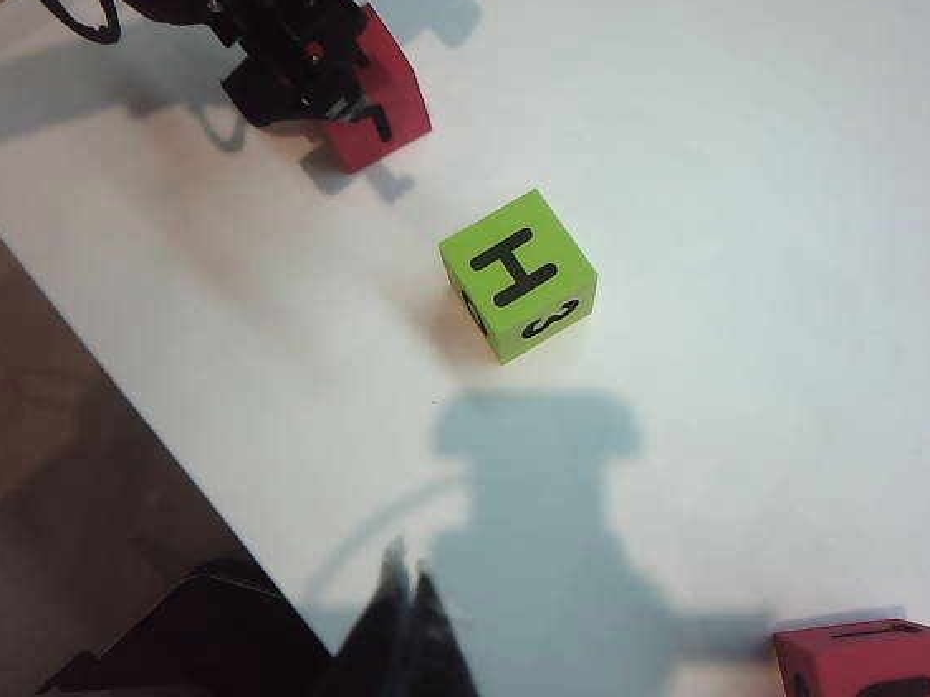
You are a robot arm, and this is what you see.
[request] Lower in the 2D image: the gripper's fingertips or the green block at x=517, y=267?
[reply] the gripper's fingertips
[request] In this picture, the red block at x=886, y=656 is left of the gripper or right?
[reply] right
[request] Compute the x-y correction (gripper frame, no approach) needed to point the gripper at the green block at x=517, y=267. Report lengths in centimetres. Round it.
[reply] right: 2 cm, down: 8 cm
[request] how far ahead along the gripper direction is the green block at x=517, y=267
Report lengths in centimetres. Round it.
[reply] 22 cm
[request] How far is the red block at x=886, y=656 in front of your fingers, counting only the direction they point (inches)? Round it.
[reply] 4 in
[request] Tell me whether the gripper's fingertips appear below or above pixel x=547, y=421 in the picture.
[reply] below
